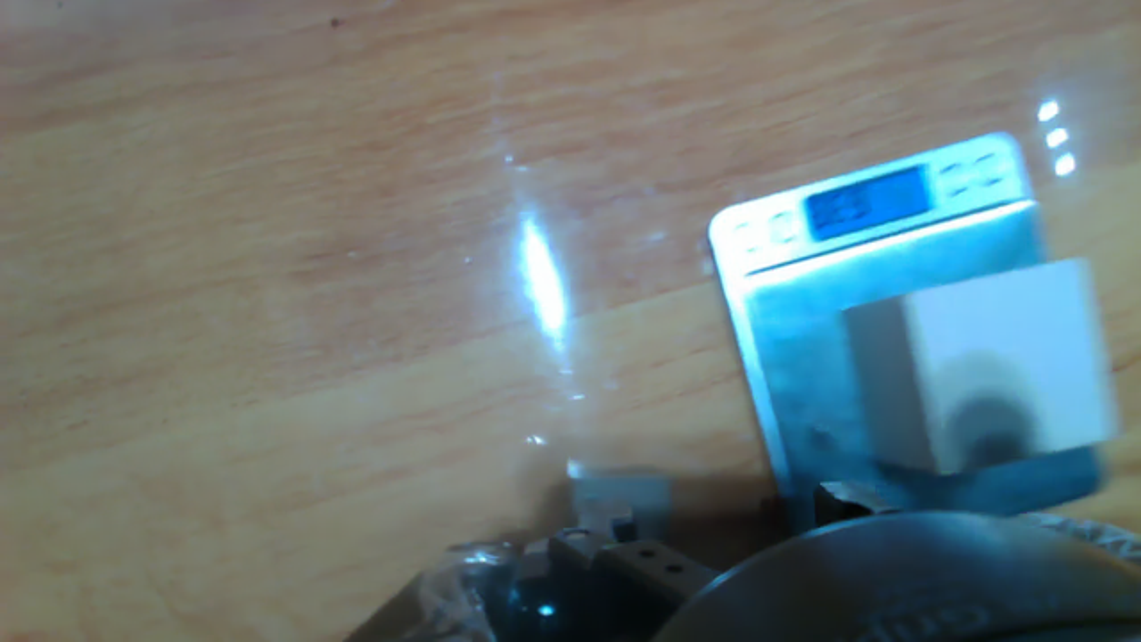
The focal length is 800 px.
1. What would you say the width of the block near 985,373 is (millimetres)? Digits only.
48
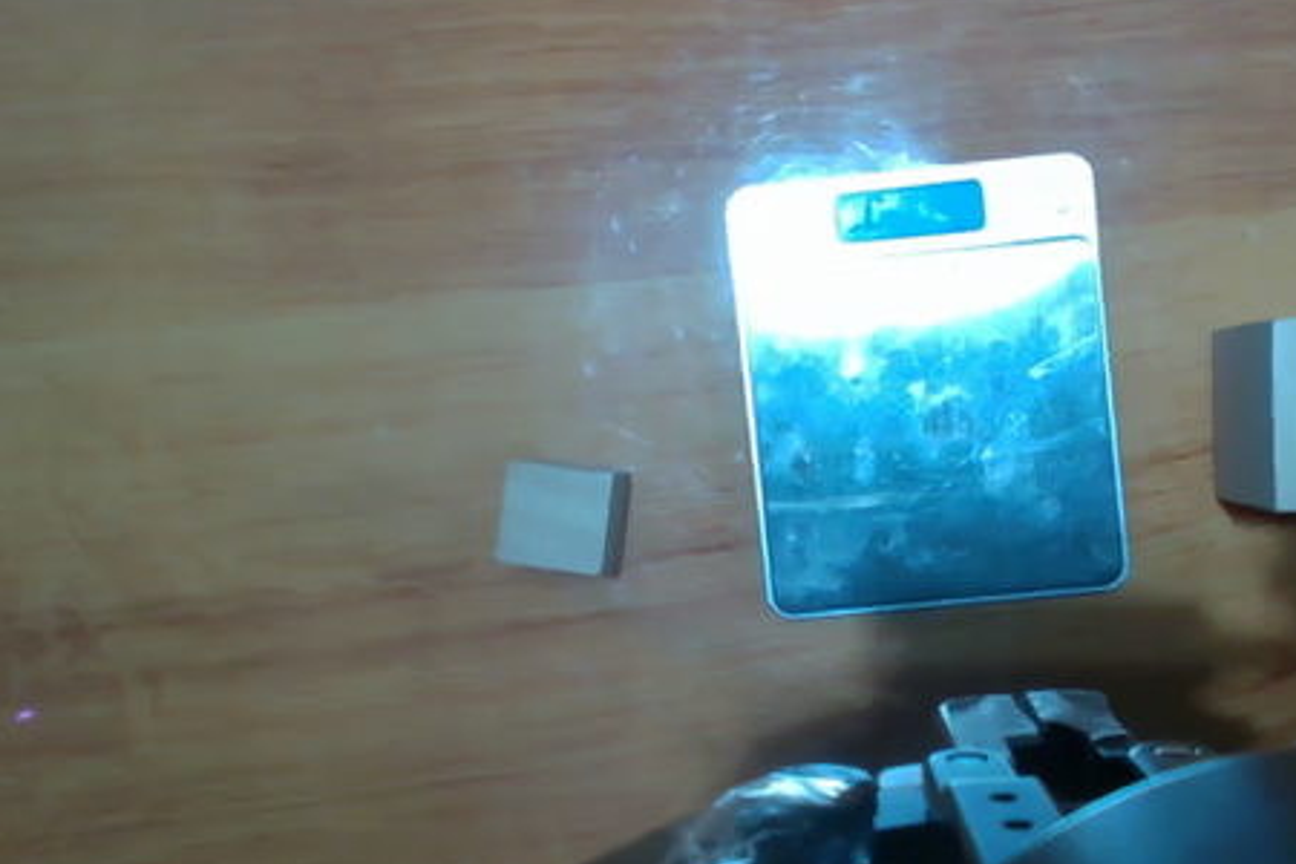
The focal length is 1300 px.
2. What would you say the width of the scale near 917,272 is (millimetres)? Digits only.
104
